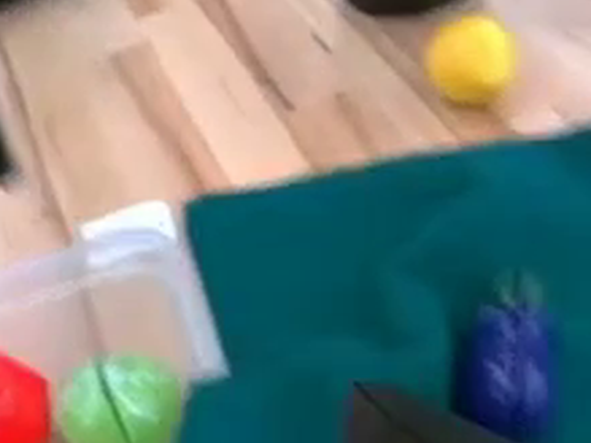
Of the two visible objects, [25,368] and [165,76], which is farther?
[165,76]

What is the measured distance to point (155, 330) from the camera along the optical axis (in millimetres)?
424

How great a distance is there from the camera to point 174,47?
1.920ft

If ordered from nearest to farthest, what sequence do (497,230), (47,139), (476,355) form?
(476,355) < (497,230) < (47,139)

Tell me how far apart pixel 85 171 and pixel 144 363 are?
0.186m

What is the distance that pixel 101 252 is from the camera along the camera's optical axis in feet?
1.240

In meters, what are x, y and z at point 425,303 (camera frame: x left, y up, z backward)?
(-0.049, -0.033, -0.375)

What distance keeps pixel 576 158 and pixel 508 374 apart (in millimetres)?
149

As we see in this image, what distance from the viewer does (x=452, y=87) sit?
0.493 meters

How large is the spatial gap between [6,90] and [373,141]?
254mm

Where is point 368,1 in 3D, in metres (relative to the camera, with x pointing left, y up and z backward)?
(-0.040, 0.132, -0.567)

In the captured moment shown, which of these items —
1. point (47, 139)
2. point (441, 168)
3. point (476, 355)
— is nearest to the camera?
point (476, 355)

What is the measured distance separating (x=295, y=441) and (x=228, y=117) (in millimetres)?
287

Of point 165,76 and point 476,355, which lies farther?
point 165,76

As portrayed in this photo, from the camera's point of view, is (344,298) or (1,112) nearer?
(344,298)

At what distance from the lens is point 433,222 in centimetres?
41.6

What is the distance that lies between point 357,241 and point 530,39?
17.3 cm

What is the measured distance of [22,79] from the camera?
58.9cm

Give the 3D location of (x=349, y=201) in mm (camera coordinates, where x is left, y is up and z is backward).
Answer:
(-24, 10, -464)

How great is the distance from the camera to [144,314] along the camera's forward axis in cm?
43.2

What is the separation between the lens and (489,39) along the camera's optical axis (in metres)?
0.485

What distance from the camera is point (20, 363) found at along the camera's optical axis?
0.375m

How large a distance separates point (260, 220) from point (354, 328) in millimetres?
85
